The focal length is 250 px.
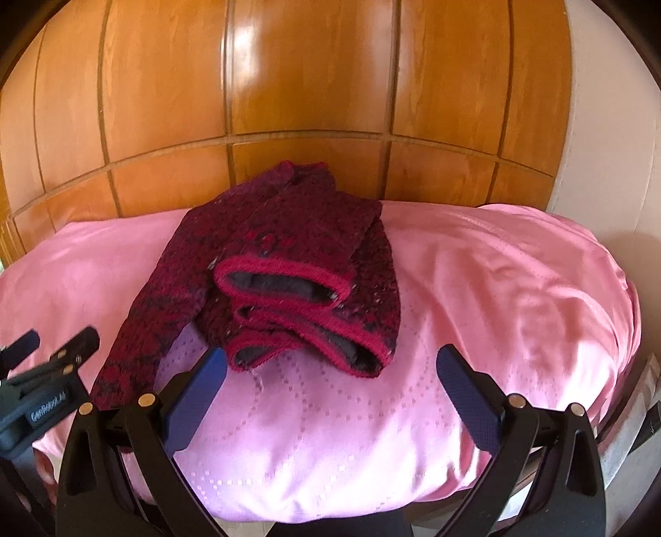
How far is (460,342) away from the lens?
25.1cm

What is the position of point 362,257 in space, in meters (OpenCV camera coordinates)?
(0.040, -0.022, 0.326)

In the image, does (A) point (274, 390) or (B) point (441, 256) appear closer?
(A) point (274, 390)

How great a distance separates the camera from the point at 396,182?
26.46 inches

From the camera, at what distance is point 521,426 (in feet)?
0.16

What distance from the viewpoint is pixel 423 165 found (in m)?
0.65

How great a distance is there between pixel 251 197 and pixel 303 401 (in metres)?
0.34

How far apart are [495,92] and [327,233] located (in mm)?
737

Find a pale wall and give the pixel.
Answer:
[612, 124]

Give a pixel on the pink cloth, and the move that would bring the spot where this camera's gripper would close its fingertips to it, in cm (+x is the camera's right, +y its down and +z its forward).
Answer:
(517, 289), offset (30.1, -1.3, 20.7)

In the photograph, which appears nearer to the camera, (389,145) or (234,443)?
(234,443)

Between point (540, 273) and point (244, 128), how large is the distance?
730 millimetres

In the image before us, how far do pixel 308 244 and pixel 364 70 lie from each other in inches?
21.65

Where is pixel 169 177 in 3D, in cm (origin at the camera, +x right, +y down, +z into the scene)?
(-44.4, -26.7, 57.0)

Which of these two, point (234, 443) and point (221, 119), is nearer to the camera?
point (234, 443)

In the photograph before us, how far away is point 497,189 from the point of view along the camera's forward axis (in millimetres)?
707

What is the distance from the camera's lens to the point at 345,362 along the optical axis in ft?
0.70

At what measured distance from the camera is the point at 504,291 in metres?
0.33

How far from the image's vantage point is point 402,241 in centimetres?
42.0
